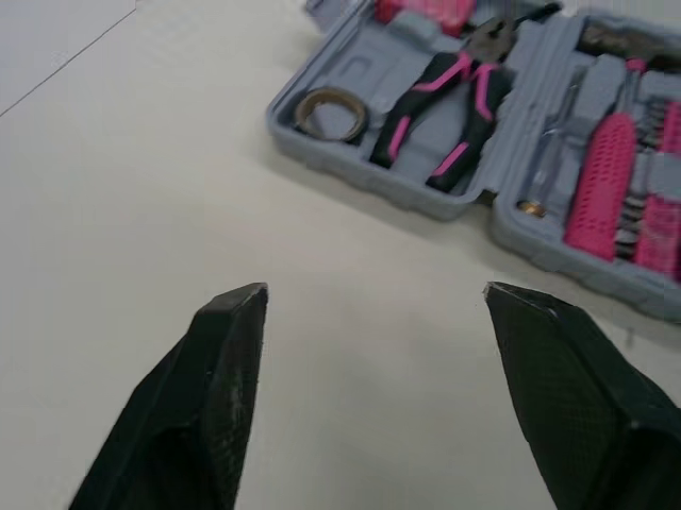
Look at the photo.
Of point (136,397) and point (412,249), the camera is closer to point (136,397).
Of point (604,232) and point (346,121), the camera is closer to point (604,232).
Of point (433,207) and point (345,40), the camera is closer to point (433,207).
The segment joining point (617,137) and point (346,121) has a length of 6 inches.
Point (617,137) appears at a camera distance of 9 inches.
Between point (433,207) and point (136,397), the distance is 7 inches.
